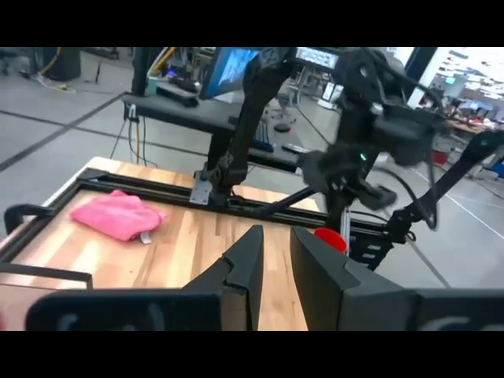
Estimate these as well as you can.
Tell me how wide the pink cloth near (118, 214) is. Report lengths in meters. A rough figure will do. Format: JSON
{"value_m": 0.11}
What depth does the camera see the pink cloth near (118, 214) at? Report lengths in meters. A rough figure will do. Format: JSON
{"value_m": 0.57}
